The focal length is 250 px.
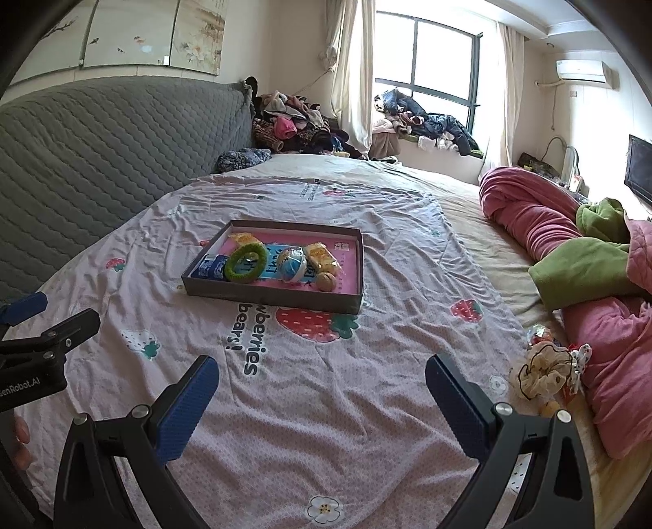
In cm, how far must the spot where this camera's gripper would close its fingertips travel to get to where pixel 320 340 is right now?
20.0

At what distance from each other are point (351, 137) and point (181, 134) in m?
1.717

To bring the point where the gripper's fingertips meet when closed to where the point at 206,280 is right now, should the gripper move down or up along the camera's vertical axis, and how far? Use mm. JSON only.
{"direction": "up", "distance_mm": 43}

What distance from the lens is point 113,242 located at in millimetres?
477

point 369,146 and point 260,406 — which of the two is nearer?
point 260,406

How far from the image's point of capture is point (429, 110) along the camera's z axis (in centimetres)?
249.0

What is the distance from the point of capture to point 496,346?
0.313 metres

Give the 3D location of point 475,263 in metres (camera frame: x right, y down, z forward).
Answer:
(0.360, -0.049, 0.514)

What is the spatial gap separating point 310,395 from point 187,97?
1.359m

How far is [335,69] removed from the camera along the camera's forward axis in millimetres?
1834

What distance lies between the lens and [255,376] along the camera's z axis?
0.266 metres

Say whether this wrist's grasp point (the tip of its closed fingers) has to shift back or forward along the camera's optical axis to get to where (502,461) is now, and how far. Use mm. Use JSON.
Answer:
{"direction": "back", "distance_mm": 89}

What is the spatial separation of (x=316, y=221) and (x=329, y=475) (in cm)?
53.4

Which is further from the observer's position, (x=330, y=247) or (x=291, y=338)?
(x=330, y=247)

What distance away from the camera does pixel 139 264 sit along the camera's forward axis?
43.0 centimetres

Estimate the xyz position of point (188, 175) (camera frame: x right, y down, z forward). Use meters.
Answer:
(-0.627, -0.503, 0.955)

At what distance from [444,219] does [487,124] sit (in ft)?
8.986

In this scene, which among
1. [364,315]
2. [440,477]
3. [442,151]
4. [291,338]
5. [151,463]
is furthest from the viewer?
[442,151]

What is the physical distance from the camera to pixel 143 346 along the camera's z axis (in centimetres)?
27.8

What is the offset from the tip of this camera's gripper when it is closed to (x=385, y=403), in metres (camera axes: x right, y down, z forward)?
(0.065, 0.091, 0.112)

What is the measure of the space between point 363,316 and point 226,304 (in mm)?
213

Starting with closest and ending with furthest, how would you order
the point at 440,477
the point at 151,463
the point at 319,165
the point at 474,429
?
the point at 151,463 → the point at 474,429 → the point at 440,477 → the point at 319,165

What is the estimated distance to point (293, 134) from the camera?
1583 millimetres

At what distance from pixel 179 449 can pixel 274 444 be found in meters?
0.166

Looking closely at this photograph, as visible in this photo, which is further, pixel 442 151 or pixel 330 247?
pixel 442 151

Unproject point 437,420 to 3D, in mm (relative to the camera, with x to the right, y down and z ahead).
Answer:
(122, 146, 220)

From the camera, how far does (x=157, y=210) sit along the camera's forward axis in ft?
2.083
